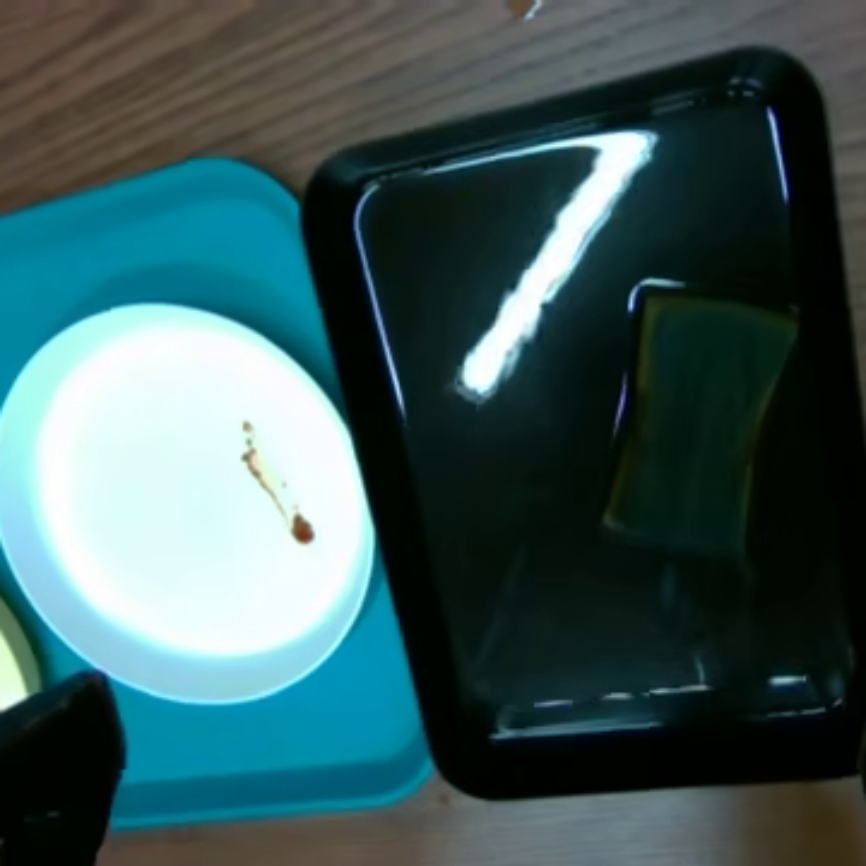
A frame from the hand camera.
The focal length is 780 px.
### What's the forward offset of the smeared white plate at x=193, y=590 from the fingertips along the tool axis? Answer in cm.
23.8 cm along the approach axis.

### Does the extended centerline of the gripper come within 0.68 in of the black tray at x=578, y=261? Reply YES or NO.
NO.

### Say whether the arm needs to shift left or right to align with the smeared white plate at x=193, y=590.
Left!

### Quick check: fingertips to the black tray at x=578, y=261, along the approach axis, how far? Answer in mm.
About 241 mm.

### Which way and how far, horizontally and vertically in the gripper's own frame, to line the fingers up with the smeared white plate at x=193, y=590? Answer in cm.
It's 14.4 cm left and 15.6 cm down.

